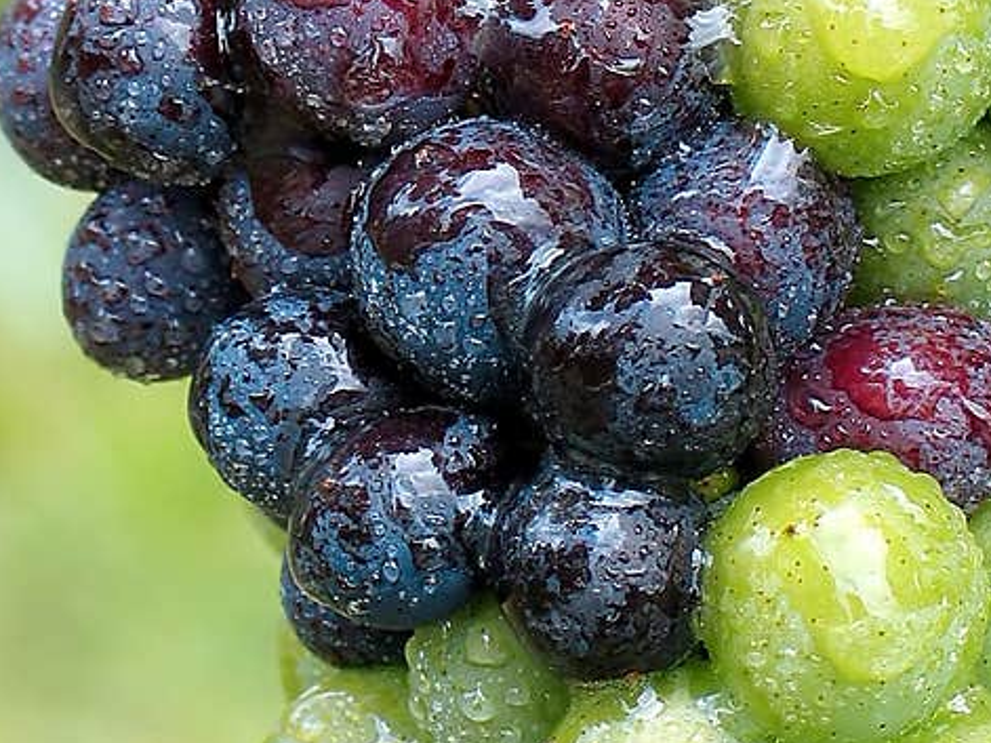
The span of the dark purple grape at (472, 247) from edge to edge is 14mm.
